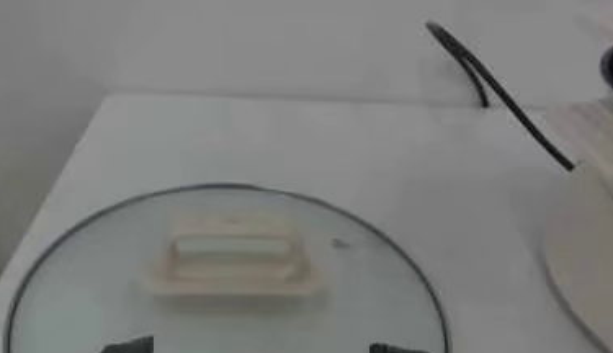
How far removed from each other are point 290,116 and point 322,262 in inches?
9.77

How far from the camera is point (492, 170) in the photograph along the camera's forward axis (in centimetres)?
55.6

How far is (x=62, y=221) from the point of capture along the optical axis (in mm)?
398

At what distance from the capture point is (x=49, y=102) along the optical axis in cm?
61.4

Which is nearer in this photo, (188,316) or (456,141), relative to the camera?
(188,316)

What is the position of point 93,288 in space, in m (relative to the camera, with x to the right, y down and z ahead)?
(-0.141, 0.074, 0.337)

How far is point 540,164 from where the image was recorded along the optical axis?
1.905 ft

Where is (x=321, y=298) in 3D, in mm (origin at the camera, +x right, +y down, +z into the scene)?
(9, 83, 365)

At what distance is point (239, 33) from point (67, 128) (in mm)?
239

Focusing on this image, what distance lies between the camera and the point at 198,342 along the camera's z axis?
315 mm

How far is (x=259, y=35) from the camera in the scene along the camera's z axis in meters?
0.607

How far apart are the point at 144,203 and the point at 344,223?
16.3cm

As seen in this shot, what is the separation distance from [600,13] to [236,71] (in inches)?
15.47

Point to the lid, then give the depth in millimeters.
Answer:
(226, 270), 321 millimeters

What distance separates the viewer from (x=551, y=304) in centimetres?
39.8

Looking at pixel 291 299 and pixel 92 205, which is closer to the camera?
pixel 291 299

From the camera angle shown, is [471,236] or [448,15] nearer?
[471,236]

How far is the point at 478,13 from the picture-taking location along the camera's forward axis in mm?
623
